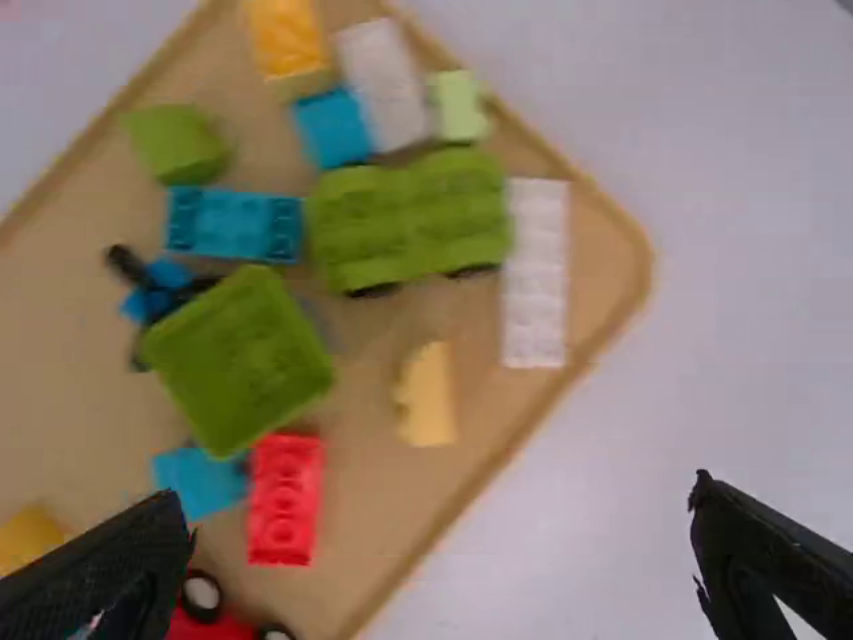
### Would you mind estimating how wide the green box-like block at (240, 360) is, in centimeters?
6.7cm

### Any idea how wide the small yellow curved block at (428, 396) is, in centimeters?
2.7cm

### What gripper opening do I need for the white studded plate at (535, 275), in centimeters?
3.4cm

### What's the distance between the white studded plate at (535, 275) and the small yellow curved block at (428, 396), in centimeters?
8.3cm

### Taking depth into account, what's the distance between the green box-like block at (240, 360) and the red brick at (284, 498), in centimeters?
7.2cm

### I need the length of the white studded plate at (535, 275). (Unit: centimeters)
9.7cm

